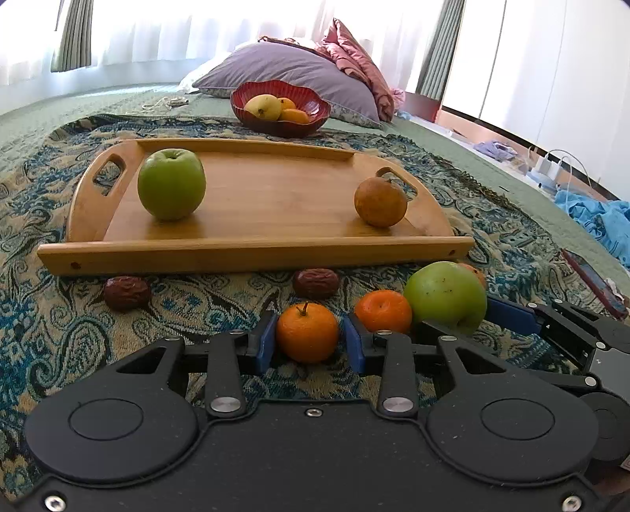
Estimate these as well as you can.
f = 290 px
Report the depth value at point x=470, y=43. Answer in mm. 1230 mm.
Which lies at the greater depth: point x=98, y=236 or point x=277, y=73? I'd go with point x=277, y=73.
What's the depth to point x=264, y=55? Answer in mm. Looks like 903 mm.
Which is closer to the camera if you compare point x=407, y=33 and point x=251, y=337? That's point x=251, y=337.
dist point x=251, y=337 to point x=407, y=33? Answer in mm. Just about 2013 mm.
In the actual world, point x=470, y=43 is how far from point x=277, y=73? Answer in mm. Approximately 1258 mm.
Depth reading at point x=120, y=308? Answer in mm. Around 143 mm.
